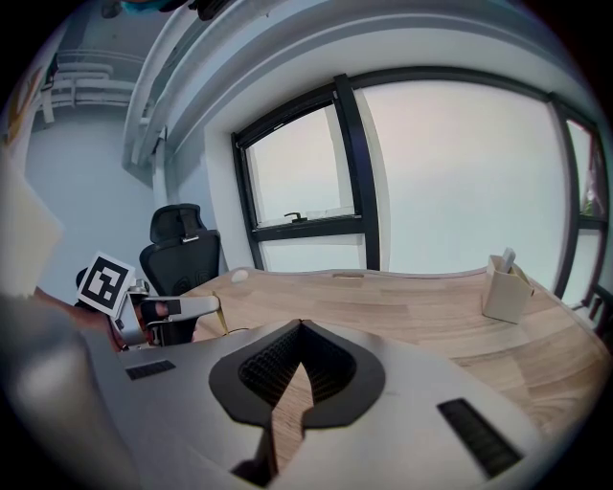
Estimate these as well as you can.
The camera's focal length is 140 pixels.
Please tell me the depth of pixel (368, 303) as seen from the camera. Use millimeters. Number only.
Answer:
341
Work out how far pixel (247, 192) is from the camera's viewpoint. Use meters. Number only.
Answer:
1.034
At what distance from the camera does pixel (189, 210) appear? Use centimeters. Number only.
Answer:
63.8
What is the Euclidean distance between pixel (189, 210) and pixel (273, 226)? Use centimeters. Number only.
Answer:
55.5
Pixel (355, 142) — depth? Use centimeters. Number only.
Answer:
60.9
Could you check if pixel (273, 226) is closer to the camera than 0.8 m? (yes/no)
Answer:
no
